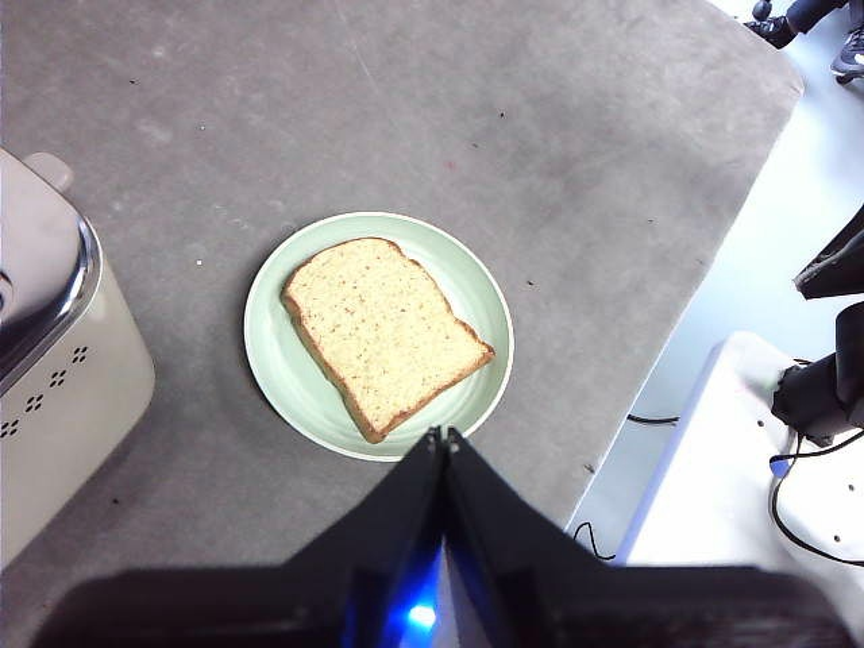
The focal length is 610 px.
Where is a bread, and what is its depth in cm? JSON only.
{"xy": [373, 317], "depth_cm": 46.2}
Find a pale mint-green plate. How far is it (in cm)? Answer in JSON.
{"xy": [289, 377], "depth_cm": 43.5}
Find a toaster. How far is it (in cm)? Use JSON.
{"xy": [76, 365], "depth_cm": 27.5}
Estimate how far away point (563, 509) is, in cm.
45.4
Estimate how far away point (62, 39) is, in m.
0.51
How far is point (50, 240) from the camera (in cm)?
25.6
